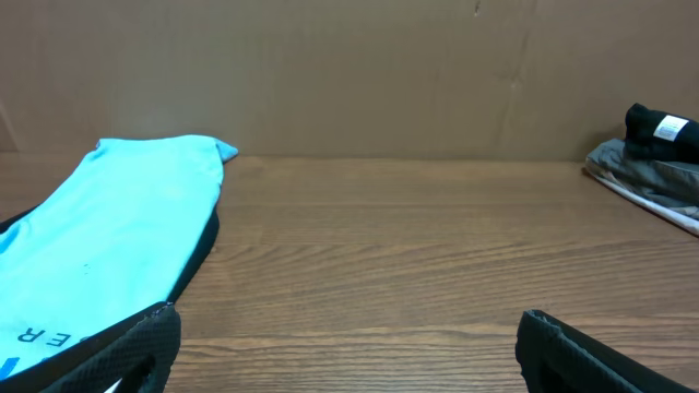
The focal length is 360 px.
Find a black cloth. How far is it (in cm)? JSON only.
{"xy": [647, 146], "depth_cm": 54.3}
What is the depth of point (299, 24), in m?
0.514
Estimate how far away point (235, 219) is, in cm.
43.6
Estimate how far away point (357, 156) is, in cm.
63.4
